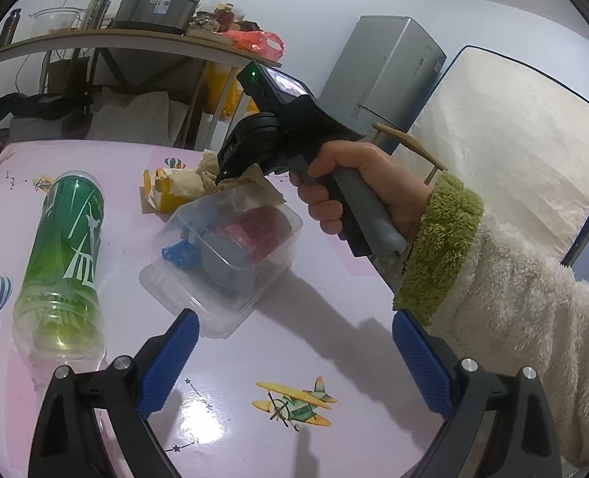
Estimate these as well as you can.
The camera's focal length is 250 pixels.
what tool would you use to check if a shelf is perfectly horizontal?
a spirit level
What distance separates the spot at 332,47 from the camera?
1634 millimetres
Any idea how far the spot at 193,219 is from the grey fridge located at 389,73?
1816 millimetres
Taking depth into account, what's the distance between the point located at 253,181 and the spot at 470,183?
1521 millimetres
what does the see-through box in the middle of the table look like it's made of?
clear plastic
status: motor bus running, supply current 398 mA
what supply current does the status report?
the supply current is 398 mA.
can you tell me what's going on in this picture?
a person in a fuzzy sleeve holds a black handheld device over a cluttered table, with an open gripper in the foreground.
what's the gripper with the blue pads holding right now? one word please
nothing
